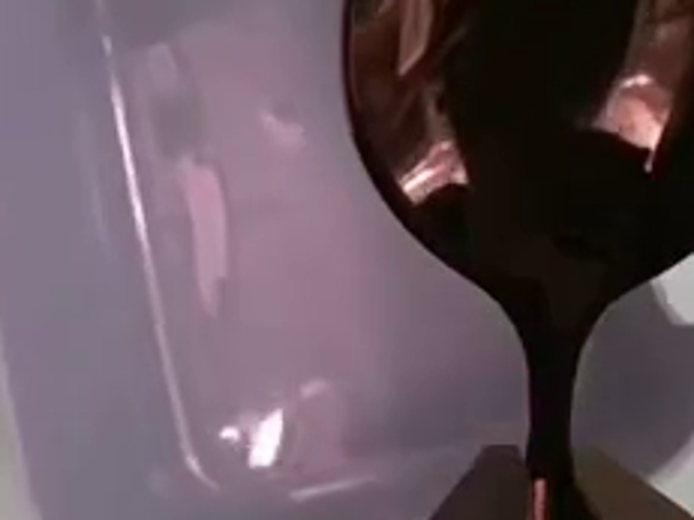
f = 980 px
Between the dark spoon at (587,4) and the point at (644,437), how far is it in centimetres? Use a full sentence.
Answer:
The vector from the point at (644,437) to the dark spoon at (587,4) has a length of 12.9 centimeters.
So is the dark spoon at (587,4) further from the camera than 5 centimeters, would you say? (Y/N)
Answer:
Y
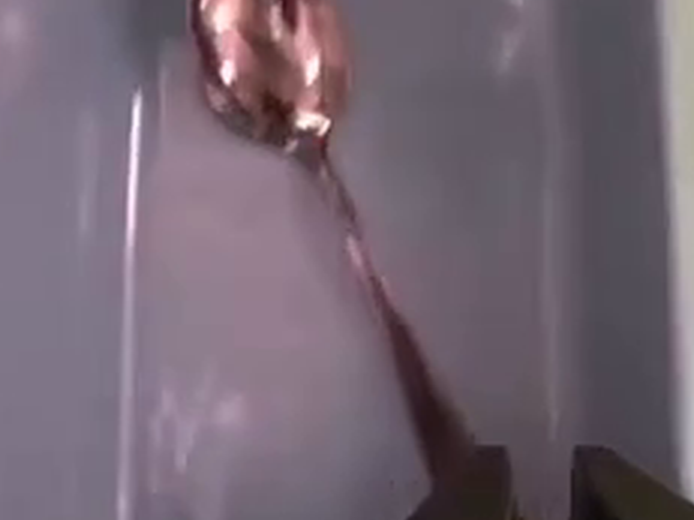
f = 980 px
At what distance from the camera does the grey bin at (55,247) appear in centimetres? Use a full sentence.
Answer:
Along the camera's viewing axis, the grey bin at (55,247) is 20.9 centimeters out.
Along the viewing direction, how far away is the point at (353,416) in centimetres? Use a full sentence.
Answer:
The camera is separated from the point at (353,416) by 24.7 centimeters.
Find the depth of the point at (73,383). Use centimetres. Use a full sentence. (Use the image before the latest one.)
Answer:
The point at (73,383) lies at roughly 22.4 centimeters from the camera.
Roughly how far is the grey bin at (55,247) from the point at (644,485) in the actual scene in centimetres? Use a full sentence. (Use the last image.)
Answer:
The grey bin at (55,247) and the point at (644,485) are 15.0 centimeters apart.
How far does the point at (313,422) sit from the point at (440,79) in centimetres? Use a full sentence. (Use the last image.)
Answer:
The 3D distance between the point at (440,79) and the point at (313,422) comes to 9.9 centimeters.
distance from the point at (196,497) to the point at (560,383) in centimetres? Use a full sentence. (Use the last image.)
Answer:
The distance of the point at (196,497) from the point at (560,383) is about 9.6 centimeters.
